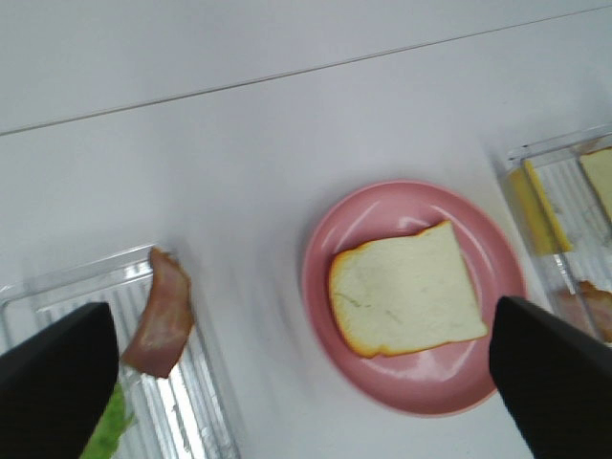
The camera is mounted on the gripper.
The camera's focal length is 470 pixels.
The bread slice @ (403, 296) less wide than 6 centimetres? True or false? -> False.
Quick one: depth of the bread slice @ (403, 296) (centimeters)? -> 42.0 centimetres.
